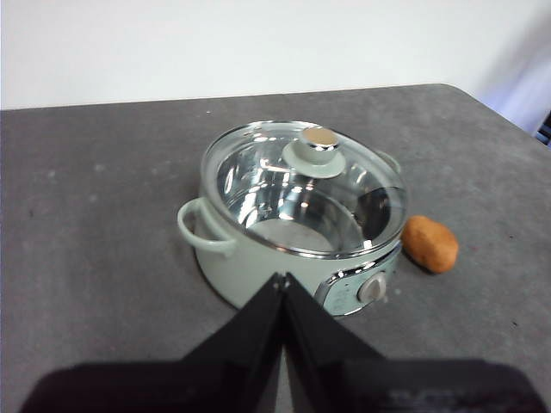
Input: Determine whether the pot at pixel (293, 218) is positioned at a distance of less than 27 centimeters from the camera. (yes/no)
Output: no
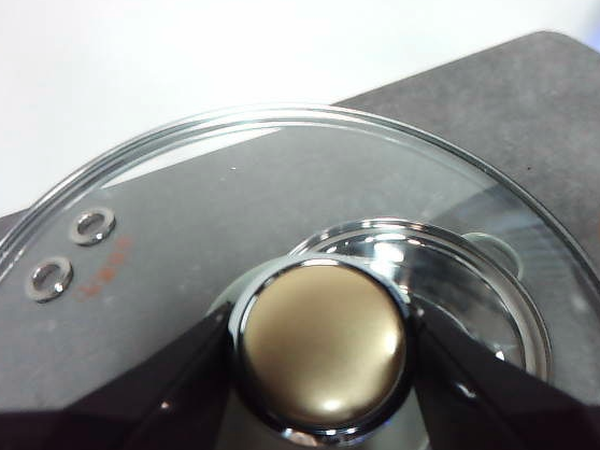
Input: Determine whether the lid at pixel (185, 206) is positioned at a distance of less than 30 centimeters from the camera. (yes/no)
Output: no
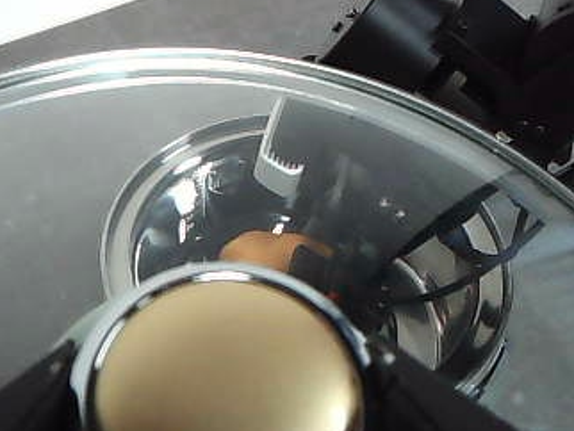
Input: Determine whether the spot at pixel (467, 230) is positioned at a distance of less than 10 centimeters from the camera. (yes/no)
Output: no
